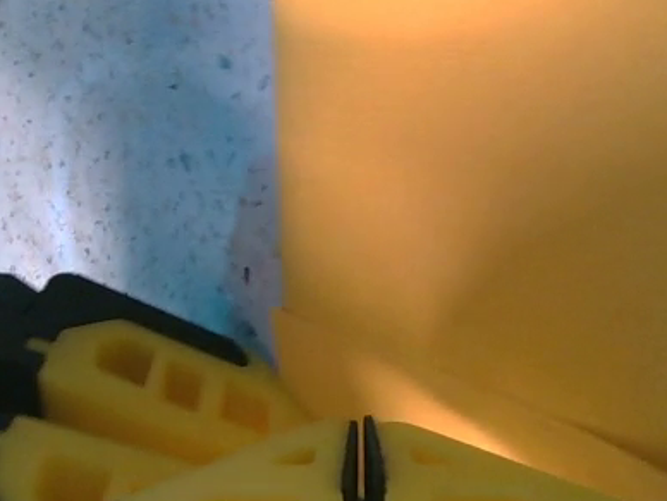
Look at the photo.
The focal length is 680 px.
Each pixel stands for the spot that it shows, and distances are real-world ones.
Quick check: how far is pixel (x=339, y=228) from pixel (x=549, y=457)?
4.7 centimeters
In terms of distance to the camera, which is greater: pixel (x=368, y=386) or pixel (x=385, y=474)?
pixel (x=368, y=386)
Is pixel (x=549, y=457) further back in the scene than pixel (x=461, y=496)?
yes
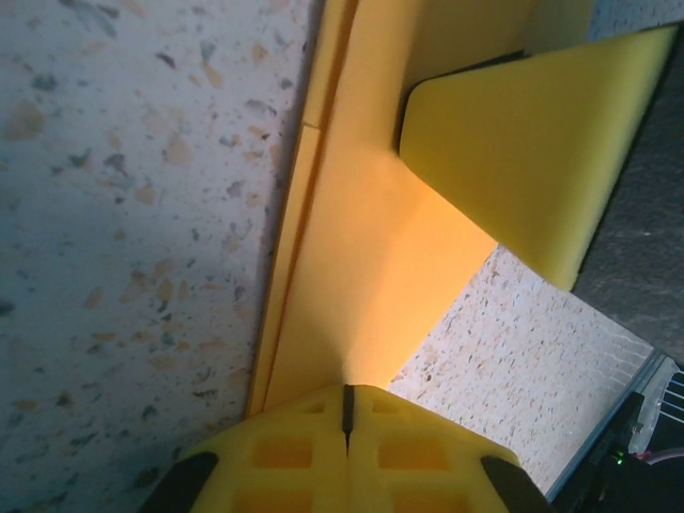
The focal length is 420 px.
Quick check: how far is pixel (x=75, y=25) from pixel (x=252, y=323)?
4.7 centimeters
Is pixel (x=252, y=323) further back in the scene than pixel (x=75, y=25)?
yes
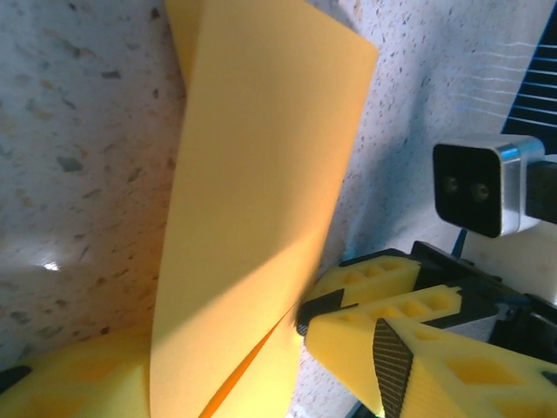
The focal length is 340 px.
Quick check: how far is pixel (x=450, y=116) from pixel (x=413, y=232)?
10.0 centimeters
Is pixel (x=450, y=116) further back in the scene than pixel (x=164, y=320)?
yes
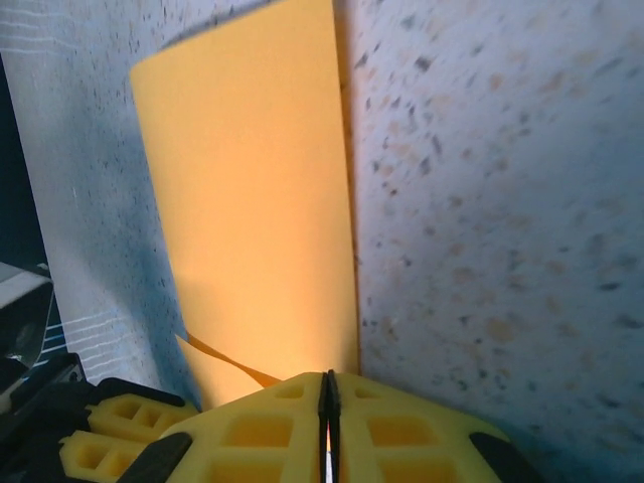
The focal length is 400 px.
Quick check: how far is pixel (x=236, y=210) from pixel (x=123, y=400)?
11.6 centimeters
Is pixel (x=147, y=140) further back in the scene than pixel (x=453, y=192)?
yes
